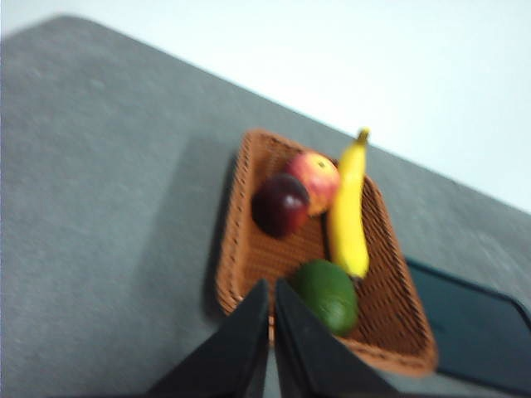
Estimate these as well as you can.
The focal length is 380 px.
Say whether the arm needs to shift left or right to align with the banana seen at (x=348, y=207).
Right.
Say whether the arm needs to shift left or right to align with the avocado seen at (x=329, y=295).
Right.
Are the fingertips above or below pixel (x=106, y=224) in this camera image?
Below.
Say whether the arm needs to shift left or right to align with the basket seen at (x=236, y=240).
Left.
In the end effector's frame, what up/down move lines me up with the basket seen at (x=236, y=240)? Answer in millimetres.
Down by 68 millimetres.
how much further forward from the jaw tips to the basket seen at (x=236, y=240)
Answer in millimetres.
171 millimetres.
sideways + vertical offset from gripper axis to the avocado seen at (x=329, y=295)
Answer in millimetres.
Right by 46 millimetres / down by 110 millimetres.
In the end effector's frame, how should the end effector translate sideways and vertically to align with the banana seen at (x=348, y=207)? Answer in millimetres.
Right by 88 millimetres / down by 92 millimetres.
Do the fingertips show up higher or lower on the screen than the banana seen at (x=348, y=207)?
Lower.
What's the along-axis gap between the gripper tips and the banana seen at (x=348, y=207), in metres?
0.303 metres.
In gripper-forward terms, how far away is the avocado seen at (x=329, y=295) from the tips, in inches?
6.1 inches.
